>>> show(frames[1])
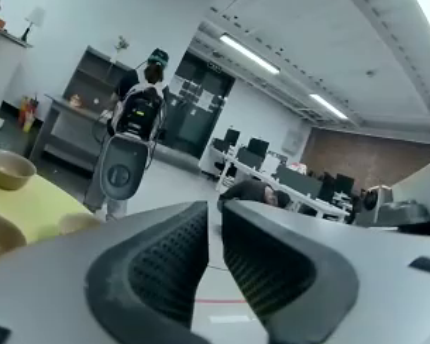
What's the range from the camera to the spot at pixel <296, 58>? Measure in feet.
10.4 feet
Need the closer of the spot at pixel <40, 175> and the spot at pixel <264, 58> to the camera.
the spot at pixel <40, 175>
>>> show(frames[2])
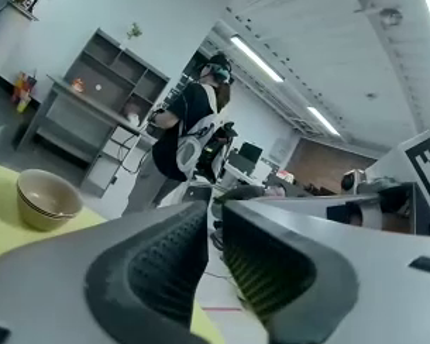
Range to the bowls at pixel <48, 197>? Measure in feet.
1.2 feet
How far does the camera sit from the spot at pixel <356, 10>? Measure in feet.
4.3 feet
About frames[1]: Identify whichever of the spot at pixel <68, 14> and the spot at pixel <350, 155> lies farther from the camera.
the spot at pixel <350, 155>
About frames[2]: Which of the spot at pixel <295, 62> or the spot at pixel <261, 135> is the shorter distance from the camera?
the spot at pixel <295, 62>
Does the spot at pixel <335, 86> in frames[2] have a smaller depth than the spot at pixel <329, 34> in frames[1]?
no
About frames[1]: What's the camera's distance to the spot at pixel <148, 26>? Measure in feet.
6.0 feet
